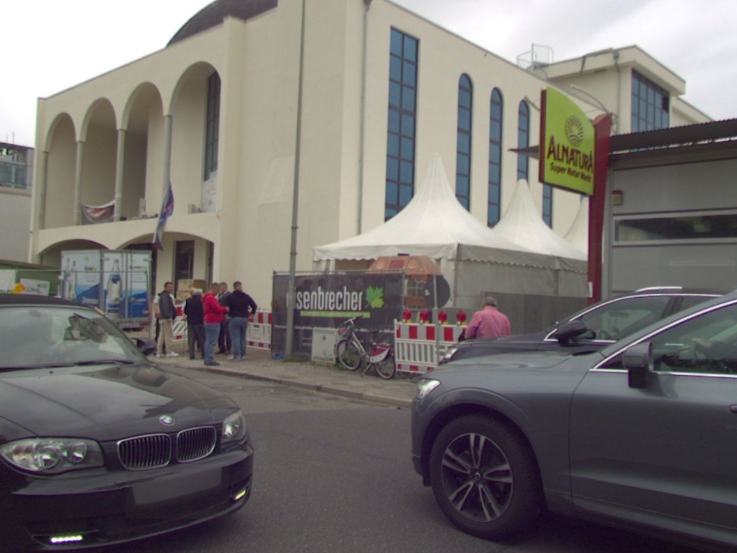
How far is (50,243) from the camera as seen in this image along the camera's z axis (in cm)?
3628

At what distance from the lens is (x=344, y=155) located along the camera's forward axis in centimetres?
2302

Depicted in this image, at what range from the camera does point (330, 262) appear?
65.4 ft

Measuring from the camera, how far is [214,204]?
29040 mm

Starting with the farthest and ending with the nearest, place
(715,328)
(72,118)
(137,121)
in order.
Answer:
(137,121), (72,118), (715,328)

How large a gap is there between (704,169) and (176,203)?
22.9 m

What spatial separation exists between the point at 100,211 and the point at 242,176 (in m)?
10.7

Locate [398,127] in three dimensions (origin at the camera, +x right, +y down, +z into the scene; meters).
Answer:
(1.06, -5.27, 25.36)

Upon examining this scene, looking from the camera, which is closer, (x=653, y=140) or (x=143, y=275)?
(x=653, y=140)

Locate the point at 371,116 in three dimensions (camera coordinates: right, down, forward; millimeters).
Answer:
(67, -5370, 24027)

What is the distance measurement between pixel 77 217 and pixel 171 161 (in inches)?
269

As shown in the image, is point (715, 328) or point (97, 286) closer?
point (715, 328)

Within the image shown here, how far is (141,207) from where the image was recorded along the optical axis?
113 feet

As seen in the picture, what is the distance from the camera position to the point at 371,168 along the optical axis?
24043mm

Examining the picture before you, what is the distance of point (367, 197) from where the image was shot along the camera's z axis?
23881 millimetres

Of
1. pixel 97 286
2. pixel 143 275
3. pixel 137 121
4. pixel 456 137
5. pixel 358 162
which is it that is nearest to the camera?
pixel 143 275

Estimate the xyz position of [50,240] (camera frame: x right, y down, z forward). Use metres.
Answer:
(-17.23, -1.84, 36.36)

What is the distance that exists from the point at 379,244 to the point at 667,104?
32.7 metres

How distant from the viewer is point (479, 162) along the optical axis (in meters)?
29.2

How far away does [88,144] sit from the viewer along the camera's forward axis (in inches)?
1562

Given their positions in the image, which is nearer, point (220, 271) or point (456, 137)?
point (220, 271)

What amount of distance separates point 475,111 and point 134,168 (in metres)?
22.9

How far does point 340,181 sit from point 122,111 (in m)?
14.6
